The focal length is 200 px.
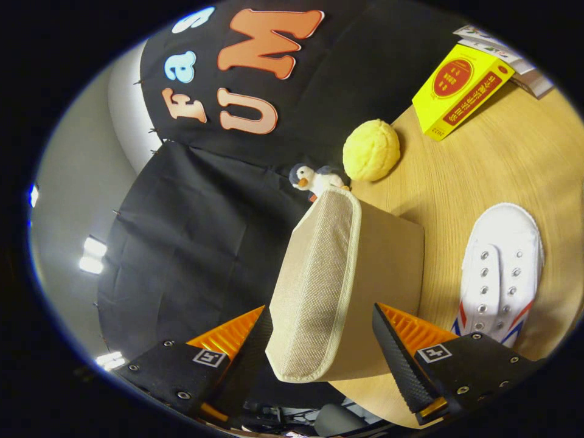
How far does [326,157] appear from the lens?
925 mm

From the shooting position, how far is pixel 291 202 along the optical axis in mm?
1173

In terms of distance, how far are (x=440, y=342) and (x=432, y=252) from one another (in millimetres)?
207

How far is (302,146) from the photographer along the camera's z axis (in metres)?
0.903

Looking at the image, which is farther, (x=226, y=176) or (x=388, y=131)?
(x=226, y=176)

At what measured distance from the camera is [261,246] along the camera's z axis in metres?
1.117

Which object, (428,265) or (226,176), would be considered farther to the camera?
(226,176)

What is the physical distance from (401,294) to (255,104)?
88.4 cm

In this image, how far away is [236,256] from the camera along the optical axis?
3.540 feet

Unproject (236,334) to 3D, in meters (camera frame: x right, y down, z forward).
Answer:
(-0.035, 0.076, 0.095)

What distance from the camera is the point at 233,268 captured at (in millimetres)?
1053

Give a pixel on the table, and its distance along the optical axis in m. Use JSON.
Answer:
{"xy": [472, 177], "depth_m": 0.186}

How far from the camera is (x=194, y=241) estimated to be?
1076 mm

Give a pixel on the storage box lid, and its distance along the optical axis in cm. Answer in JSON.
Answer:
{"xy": [316, 286], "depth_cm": 17.2}

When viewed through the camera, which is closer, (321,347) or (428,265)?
(321,347)

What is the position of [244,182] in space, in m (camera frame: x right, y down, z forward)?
(-0.295, -0.255, 1.196)

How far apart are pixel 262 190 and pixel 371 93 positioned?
0.863 metres

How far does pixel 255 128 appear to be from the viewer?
34.19 inches

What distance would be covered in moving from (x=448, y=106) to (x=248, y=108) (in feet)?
2.567
